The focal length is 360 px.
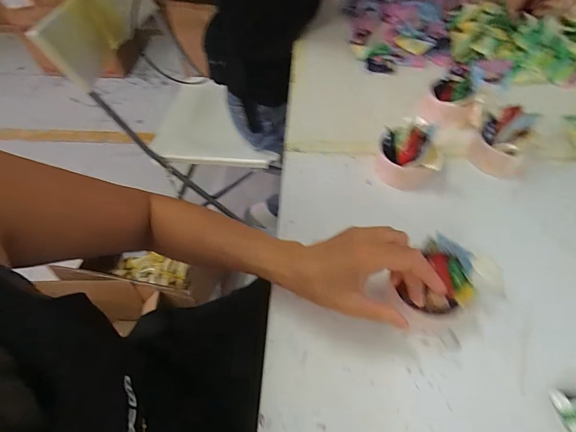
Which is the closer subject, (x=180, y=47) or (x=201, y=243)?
(x=201, y=243)

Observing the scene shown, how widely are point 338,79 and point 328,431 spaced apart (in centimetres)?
57.4

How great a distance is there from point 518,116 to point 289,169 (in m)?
0.314

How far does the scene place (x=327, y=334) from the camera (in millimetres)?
378

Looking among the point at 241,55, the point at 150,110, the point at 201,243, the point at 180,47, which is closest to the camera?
the point at 201,243

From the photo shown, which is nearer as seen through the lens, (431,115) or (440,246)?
(440,246)

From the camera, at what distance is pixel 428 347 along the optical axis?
0.369 m

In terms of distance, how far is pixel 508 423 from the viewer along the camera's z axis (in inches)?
12.86

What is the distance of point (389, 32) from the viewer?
0.749 m

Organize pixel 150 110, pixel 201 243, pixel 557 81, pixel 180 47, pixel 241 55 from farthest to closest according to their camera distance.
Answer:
pixel 150 110 > pixel 180 47 > pixel 241 55 > pixel 557 81 > pixel 201 243

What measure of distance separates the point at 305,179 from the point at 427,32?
0.462m

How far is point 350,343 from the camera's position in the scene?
0.372 m

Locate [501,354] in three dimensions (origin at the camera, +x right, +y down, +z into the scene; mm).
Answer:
(218, 141, 362)

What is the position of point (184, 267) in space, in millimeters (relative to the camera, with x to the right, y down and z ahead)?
(-345, 172, 1188)

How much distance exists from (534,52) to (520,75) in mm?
51

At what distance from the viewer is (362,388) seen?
1.141ft

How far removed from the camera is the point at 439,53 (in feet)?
2.257

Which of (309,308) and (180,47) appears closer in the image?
(309,308)

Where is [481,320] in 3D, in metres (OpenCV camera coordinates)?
(0.208, 0.112, 0.382)

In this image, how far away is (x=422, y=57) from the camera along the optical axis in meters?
0.694

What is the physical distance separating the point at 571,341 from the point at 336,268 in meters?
0.268

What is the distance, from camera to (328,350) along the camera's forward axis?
37.0 centimetres

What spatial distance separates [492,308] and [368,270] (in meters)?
0.182
